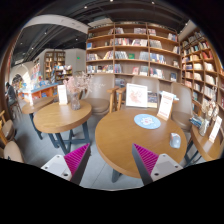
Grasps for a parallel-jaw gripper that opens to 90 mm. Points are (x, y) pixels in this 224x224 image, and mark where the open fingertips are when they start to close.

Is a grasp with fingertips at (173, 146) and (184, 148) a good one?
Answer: No

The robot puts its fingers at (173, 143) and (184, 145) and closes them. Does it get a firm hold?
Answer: No

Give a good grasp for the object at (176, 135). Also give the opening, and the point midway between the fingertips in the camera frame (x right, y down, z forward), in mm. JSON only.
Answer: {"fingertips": [[169, 142], [180, 143]], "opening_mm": 81, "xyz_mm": [346, 171, 362]}

